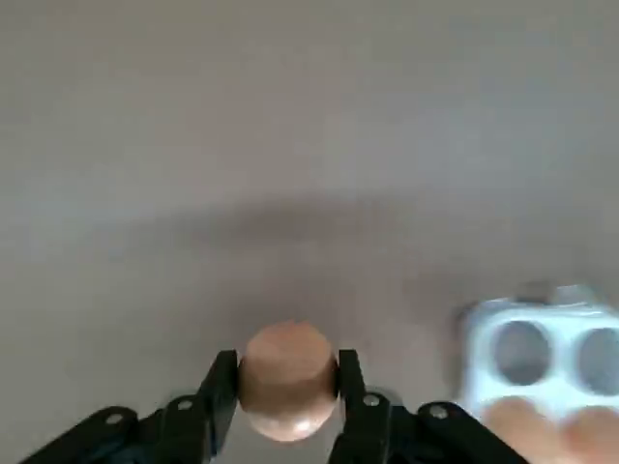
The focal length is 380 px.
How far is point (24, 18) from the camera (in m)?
0.289
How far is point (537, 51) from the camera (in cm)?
23.1
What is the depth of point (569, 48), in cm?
22.8
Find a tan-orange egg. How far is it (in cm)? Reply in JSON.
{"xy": [592, 430], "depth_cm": 21.2}
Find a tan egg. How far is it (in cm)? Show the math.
Location: (286, 377)
Endpoints: (285, 441), (289, 322)
Span in pixels = √((289 − 285)² + (441 − 322)²) = 119 px
Physical span ≈ 4.5 cm
Depth = focal length × physical span ÷ span in pixels = 380 × 4.5 ÷ 119 = 14.4 cm
